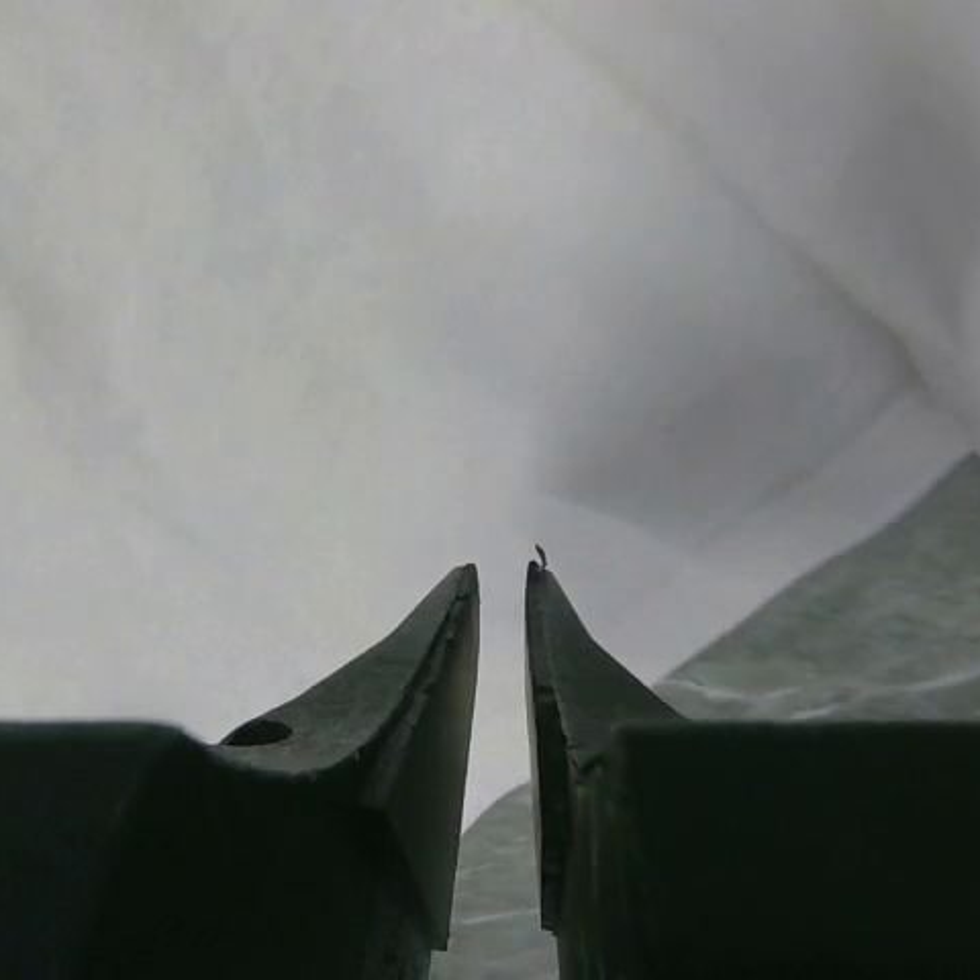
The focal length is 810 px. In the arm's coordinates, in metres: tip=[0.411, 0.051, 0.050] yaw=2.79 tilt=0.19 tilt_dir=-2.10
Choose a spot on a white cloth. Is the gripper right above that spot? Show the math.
White cloth: pixel (274, 311)
Spot straight below the gripper: (500, 482)
Error right in the image ≈ -0.039 m
Error up in the image ≈ 0.042 m
Image right, in the arm's axes = (cos(yaw), sin(yaw)) = (cos(2.79), sin(2.79)) = (-0.939, 0.344)
Image up, in the arm's axes = (-sin(yaw), cos(yaw)) = (-0.344, -0.939)
Move = error right × image right + error up × image up = -0.039 × (-0.939, 0.344) + 0.042 × (-0.344, -0.939) = (0.022, -0.053) m
Target = tip + move = (0.411, 0.051) + (0.022, -0.053) = (0.433, -0.002) m
Distance to move = √(0.022² + (-0.053)²) = 0.057 m
Lined up (within 0.02 m)? 0.057 ≥ 0.02, so no
